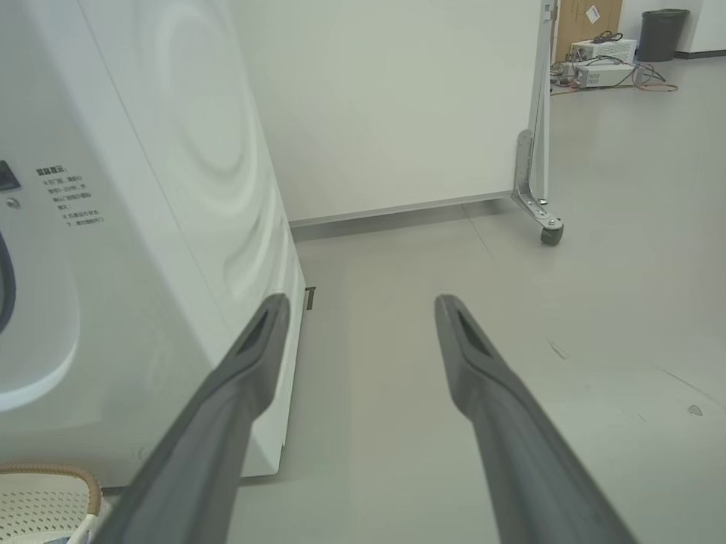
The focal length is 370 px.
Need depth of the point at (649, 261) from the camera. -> I'd say 83.4 cm.
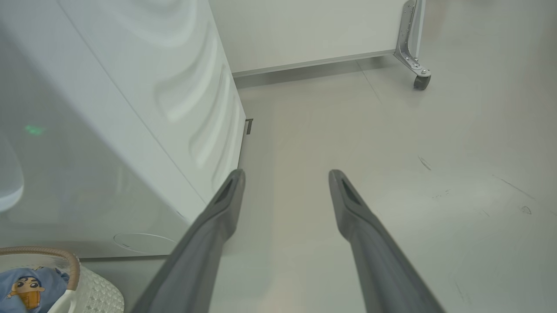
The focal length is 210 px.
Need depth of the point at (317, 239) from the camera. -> I'd say 42.3 cm.
